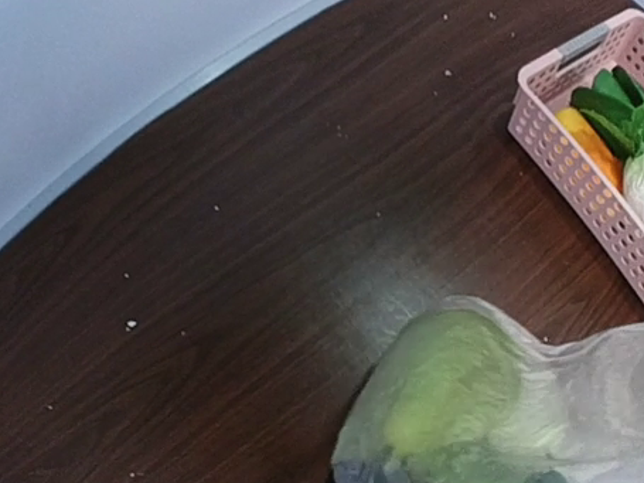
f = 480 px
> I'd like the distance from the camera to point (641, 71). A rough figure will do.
43 cm.
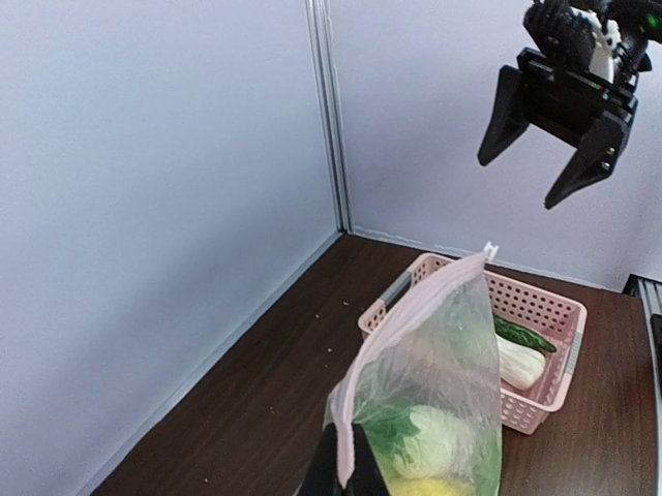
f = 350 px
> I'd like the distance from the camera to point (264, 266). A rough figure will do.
67 cm.
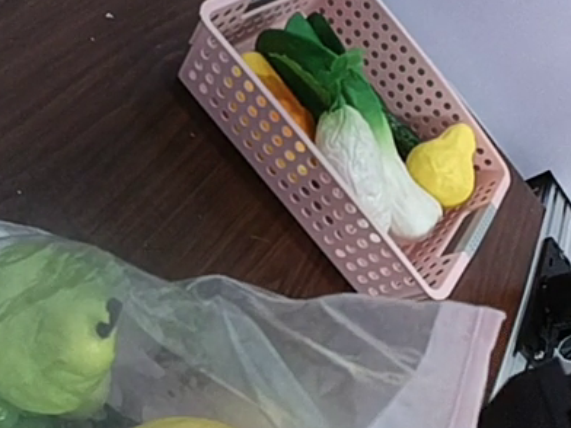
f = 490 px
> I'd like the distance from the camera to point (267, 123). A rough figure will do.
36 cm.
